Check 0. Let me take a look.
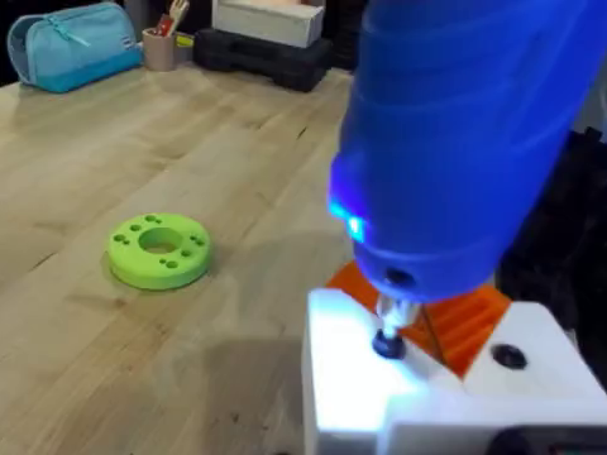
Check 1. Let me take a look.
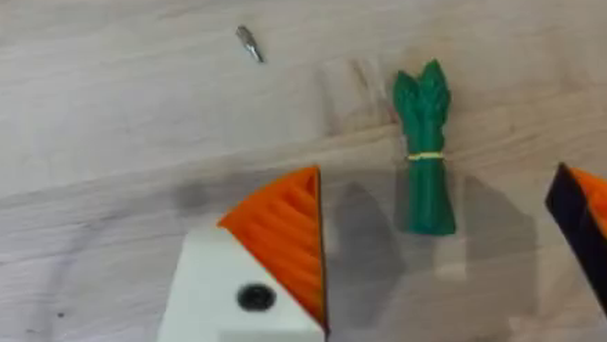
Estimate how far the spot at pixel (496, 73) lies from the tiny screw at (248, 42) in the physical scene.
~11.4 cm

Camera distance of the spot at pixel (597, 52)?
~23.3 cm

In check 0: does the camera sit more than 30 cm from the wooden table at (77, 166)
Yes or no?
yes

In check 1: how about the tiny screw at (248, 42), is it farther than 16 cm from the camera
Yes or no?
yes

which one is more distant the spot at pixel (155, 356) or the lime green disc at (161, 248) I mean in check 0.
the lime green disc at (161, 248)

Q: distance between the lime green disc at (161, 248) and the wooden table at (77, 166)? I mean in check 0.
~18.5 cm

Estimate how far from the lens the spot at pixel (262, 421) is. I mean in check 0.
~29.4 cm

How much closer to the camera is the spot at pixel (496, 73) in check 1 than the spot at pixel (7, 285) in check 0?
11.9 cm

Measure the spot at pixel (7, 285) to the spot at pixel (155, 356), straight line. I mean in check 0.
~13.7 cm

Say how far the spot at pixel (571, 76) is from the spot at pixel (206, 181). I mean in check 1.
~17.7 cm

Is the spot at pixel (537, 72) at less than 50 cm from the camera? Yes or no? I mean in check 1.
yes

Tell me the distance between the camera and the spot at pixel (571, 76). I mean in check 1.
~23.4 cm

